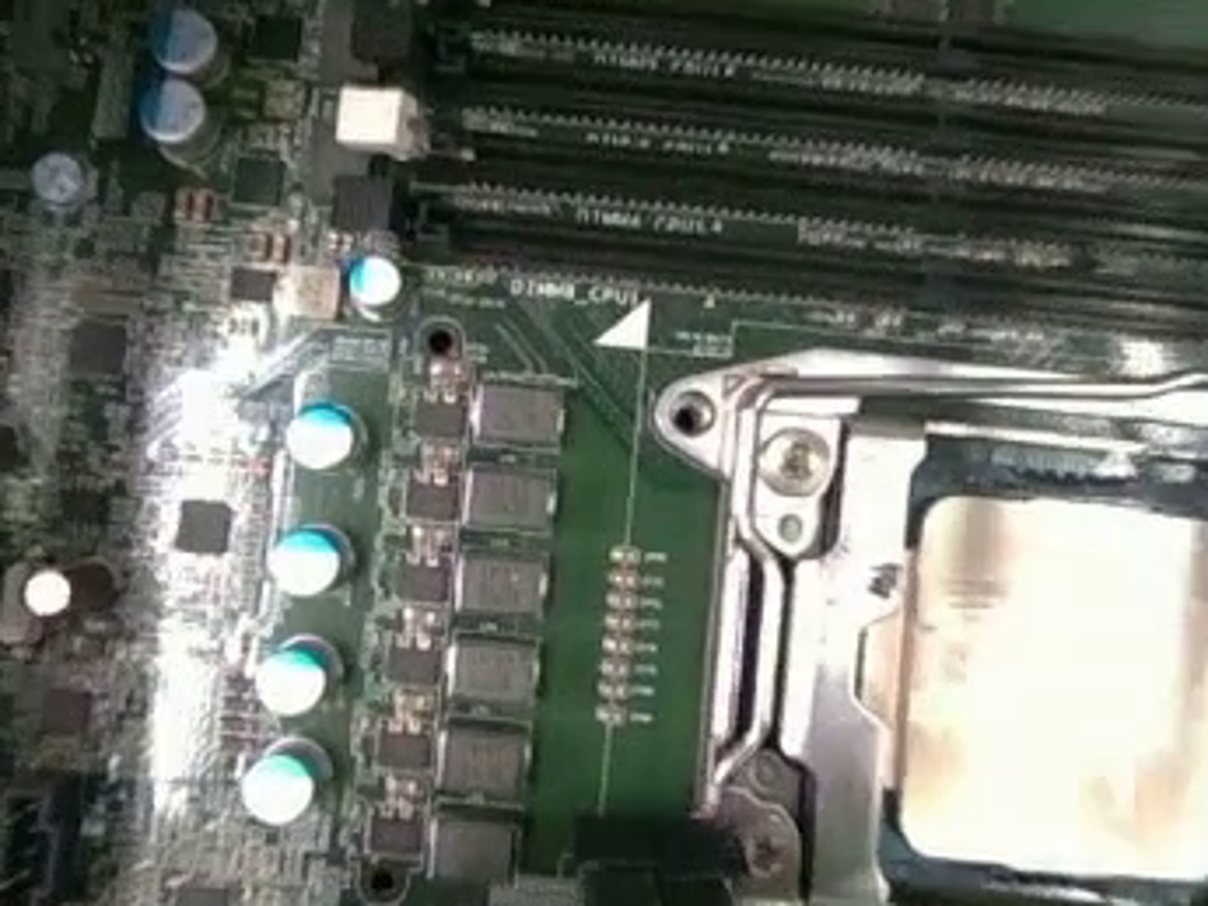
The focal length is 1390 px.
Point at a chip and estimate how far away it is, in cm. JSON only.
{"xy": [516, 414], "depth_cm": 16.9}
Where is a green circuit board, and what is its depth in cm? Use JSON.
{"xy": [166, 320], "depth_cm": 17.7}
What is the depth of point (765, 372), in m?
0.18
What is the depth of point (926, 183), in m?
0.18
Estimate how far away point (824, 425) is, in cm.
17.2
